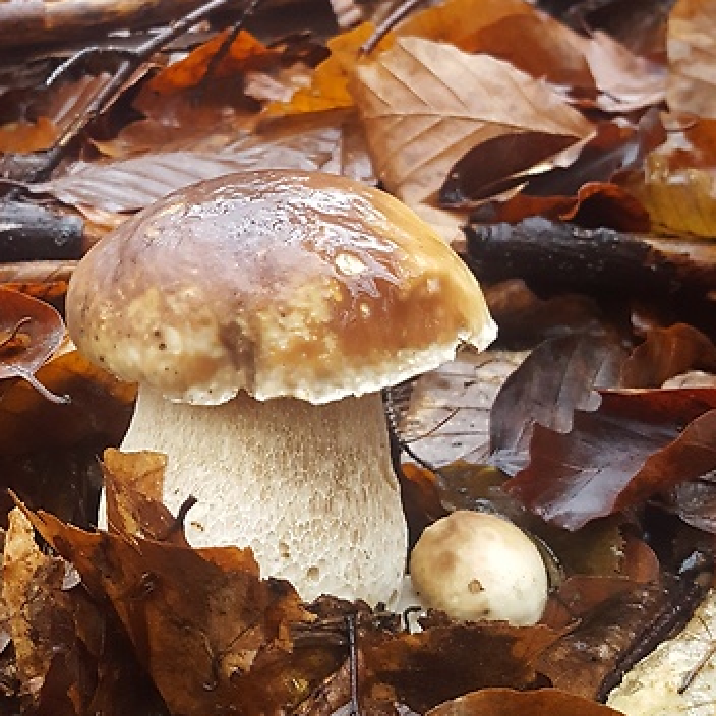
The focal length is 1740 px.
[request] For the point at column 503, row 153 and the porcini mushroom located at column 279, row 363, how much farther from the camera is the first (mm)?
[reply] 165 mm farther.
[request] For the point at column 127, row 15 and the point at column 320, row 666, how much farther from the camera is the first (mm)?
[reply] 203 mm farther.
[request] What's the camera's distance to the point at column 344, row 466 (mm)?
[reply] Its depth is about 389 mm.
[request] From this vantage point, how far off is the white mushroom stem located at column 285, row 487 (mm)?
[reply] That's 384 mm.
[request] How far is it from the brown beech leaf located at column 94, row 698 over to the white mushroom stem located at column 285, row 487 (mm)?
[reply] roughly 62 mm
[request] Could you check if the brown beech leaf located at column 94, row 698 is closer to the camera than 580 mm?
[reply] Yep.
